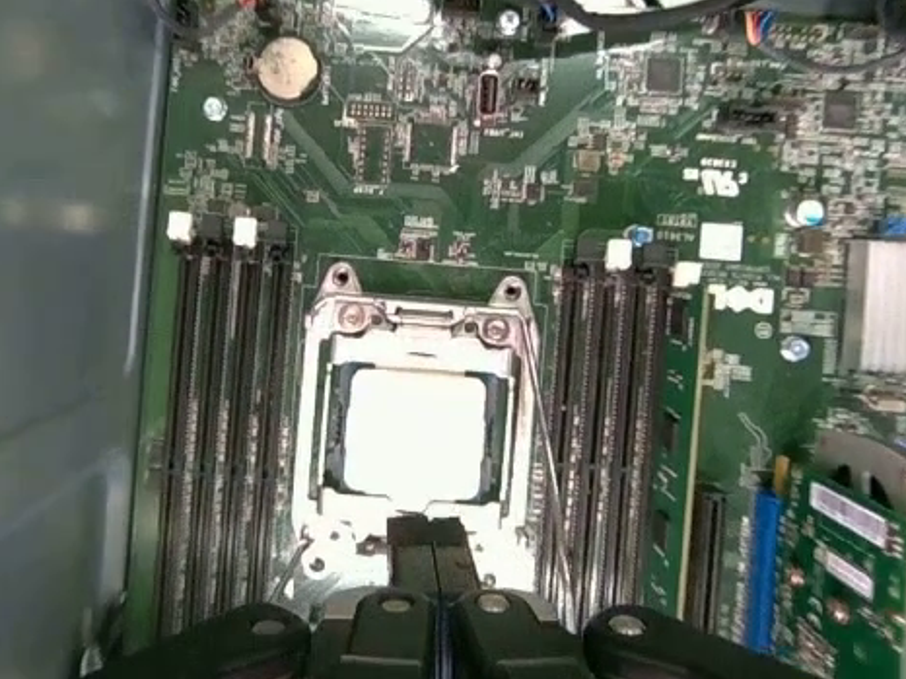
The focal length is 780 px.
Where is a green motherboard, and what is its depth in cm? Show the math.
Location: (514, 277)
Opposite edges: (568, 617), (604, 39)
Size in the image = √((604 − 568)² + (617 − 39)²) = 579 px
Real size ≈ 18.7 cm
Distance from the camera = focal length × real size / size in the image = 780 × 18.7 / 579 = 25.2 cm
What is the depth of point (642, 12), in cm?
24.3
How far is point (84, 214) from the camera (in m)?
0.20
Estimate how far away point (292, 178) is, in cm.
25.4
